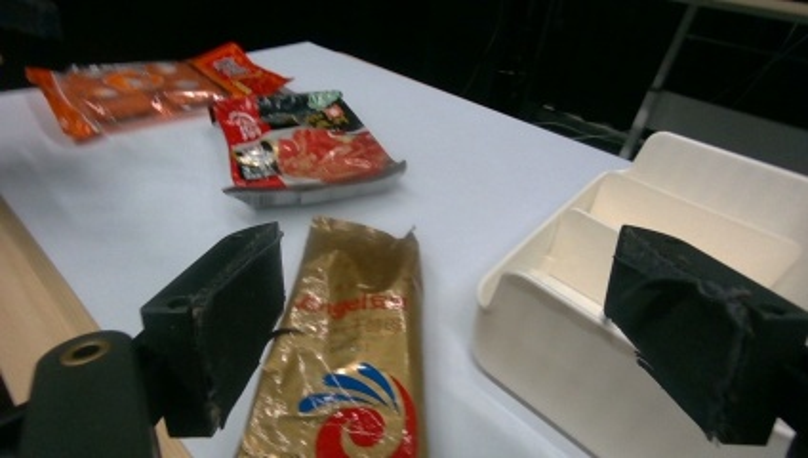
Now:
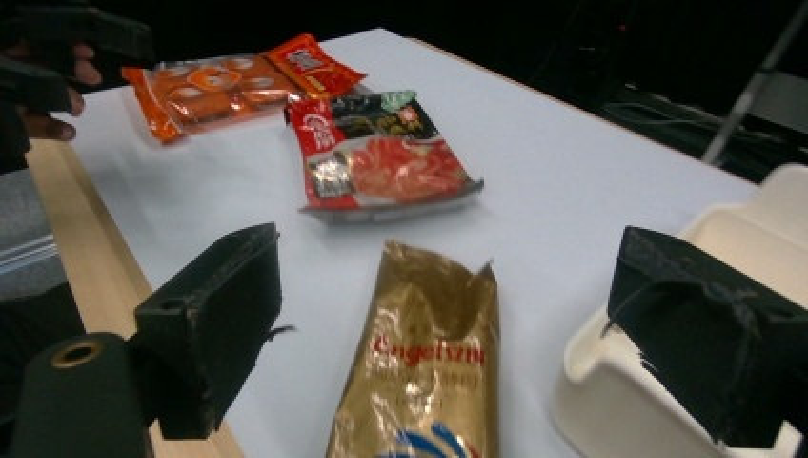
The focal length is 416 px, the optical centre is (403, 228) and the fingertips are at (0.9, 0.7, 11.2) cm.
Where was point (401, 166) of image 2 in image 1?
[327, 152]
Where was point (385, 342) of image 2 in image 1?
[313, 300]
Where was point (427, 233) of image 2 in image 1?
[353, 209]
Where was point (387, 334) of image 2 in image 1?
[315, 294]
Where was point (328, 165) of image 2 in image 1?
[254, 152]
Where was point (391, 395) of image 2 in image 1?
[319, 345]
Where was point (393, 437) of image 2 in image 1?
[320, 381]
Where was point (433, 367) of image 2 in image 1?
[359, 316]
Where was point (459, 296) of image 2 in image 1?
[383, 257]
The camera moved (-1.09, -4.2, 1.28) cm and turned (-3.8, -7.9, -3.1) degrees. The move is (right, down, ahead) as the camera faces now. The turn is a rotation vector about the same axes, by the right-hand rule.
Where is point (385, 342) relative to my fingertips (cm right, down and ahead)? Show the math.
In image 1: (313, 300)
Lens distortion: small
With the camera's turn undone = (313, 300) rotated by (3.8, 7.9, 3.1) degrees = (369, 267)
Parallax in y = 267 - 342 = -75 px
Pixels from centre = 267 - 228 = 39 px
Depth = (focal length * move down - pixels from centre * move ahead) / parallax = (416 * (-4.2) - 39 * 1.28) / (-75) = (-1747.2 - 49.92) / (-75) = -1797.12 / (-75) = 24.0 cm
Right of the camera = (x - centre x) * depth / focal length = (385 - 403) * 24.0 / 416 = -1.0 cm
Down from the camera = (y - centre y) * depth / focal length = (342 - 228) * 24.0 / 416 = 6.6 cm
From the fingertips = (right, down, depth) - fingertips = (-1.0, 6.6, 24.0) - (0.9, 0.7, 11.2) = (-1.9, 5.9, 12.8) cm
Between the fingers? no
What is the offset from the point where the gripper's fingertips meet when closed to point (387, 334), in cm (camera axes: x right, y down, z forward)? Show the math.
In image 1: (315, 294)
Lens distortion: small
With the camera's turn undone = (315, 294) rotated by (3.8, 7.9, 3.1) degrees = (371, 262)
Parallax in y = 262 - 334 = -72 px
Pixels from centre = 262 - 228 = 34 px
Depth = (focal length * move down - pixels from centre * move ahead) / parallax = (416 * (-4.2) - 34 * 1.28) / (-72) = (-1747.2 - 43.52) / (-72) = -1790.72 / (-72) = 24.9 cm
Right of the camera = (x - centre x) * depth / focal length = (387 - 403) * 24.9 / 416 = -1.0 cm
Down from the camera = (y - centre y) * depth / focal length = (334 - 228) * 24.9 / 416 = 6.3 cm
From the fingertips = (right, down, depth) - fingertips = (-1.0, 6.3, 24.9) - (0.9, 0.7, 11.2) = (-1.9, 5.6, 13.7) cm
Between the fingers? no
